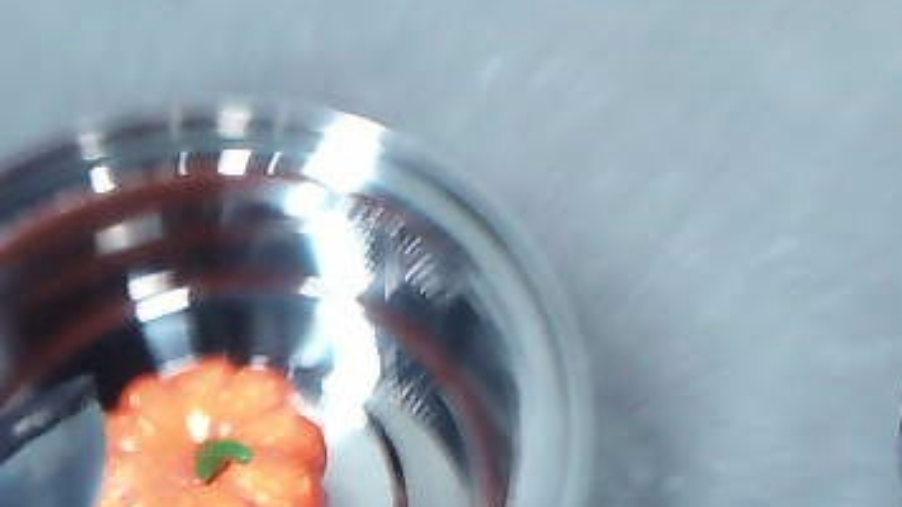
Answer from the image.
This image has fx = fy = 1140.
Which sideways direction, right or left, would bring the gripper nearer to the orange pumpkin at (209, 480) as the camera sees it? Left
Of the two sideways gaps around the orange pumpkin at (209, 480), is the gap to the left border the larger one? No
